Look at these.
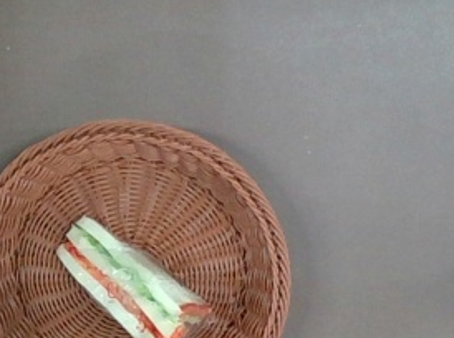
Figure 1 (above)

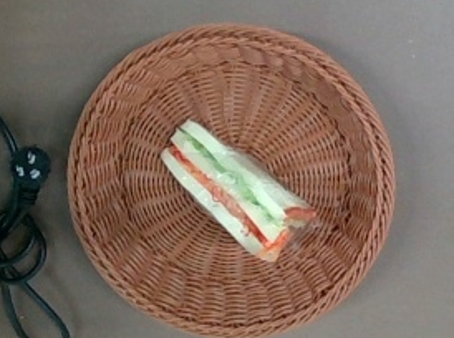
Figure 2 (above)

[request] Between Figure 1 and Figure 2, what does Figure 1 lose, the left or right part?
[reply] left
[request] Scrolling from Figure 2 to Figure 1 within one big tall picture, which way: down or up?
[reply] up
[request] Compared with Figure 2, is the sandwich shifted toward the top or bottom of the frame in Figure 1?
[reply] bottom
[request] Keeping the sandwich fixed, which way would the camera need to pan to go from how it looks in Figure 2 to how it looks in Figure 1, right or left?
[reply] right
